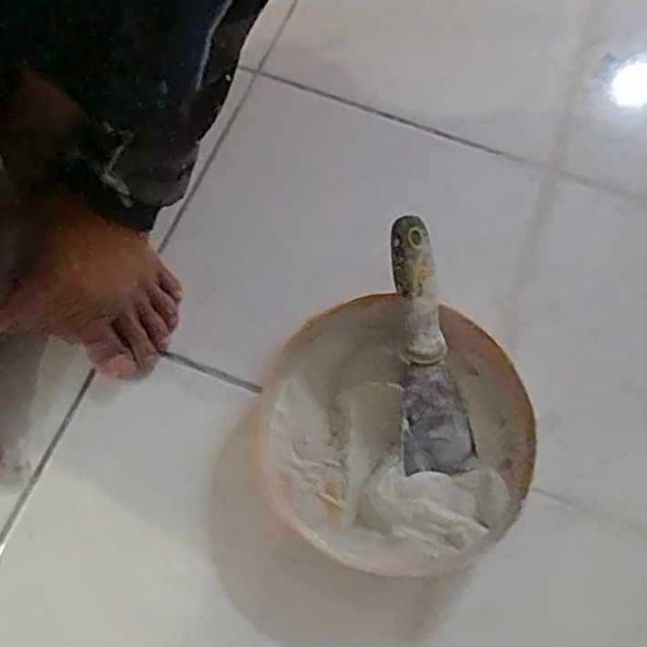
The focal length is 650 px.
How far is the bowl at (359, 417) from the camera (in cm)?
48.8
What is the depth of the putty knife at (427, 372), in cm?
49.0
